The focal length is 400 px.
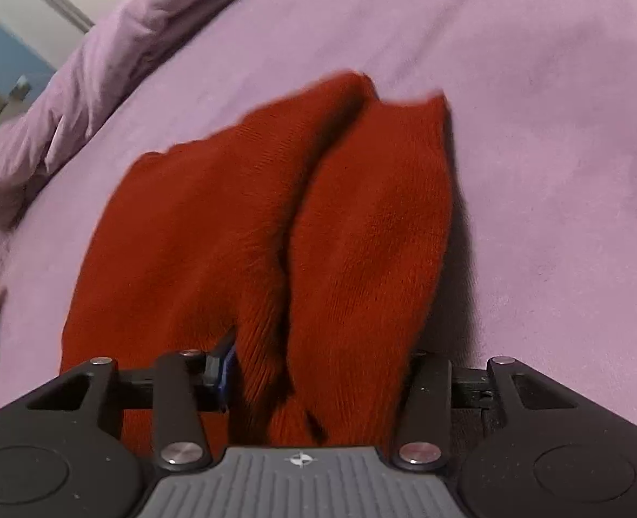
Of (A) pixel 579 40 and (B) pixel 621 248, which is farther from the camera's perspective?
(A) pixel 579 40

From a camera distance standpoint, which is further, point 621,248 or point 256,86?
point 256,86

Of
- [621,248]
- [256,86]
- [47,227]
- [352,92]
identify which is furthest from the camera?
[47,227]

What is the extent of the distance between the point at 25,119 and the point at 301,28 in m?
0.95

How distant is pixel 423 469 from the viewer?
56 millimetres

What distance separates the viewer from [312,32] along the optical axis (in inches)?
13.89

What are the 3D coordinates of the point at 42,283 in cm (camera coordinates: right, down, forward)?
(-43.3, 4.4, 52.8)

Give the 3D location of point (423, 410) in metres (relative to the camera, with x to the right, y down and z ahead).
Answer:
(0.020, 0.029, 0.072)

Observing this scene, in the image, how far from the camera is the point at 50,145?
853 millimetres

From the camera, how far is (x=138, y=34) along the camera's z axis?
2.195ft

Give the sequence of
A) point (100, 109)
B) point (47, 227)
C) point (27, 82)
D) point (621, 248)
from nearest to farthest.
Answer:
point (621, 248) < point (47, 227) < point (100, 109) < point (27, 82)

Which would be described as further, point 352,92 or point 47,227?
point 47,227

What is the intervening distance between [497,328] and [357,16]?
0.994 ft

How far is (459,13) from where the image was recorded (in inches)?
9.13

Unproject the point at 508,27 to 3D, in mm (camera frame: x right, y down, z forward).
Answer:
(120, -141, 199)

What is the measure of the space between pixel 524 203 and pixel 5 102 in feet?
7.01

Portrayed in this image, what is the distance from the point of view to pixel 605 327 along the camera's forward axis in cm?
10.8

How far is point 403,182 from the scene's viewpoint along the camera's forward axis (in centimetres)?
13.5

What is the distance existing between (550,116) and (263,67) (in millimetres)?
304

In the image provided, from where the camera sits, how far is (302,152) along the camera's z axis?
0.16m

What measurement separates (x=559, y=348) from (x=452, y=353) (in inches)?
1.60

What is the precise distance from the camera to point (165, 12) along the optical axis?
640 millimetres

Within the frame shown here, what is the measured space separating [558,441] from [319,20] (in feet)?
1.34
